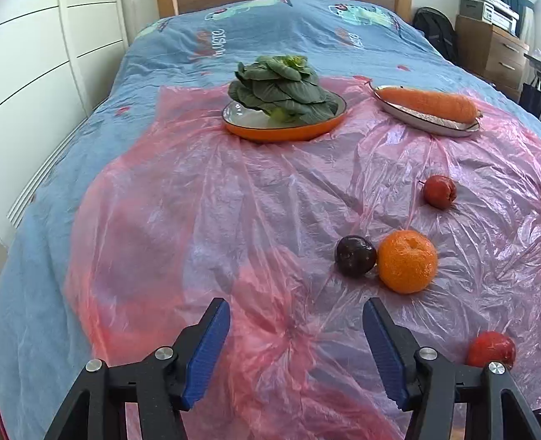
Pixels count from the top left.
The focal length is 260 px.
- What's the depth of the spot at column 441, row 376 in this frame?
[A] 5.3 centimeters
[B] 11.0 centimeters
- A
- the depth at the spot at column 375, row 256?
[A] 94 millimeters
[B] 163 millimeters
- B
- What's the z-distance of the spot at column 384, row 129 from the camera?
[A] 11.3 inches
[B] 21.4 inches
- A
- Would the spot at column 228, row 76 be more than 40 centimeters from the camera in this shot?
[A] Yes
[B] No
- A
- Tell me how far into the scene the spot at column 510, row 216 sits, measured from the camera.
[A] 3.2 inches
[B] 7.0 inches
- B
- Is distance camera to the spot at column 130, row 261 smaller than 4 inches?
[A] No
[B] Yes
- A
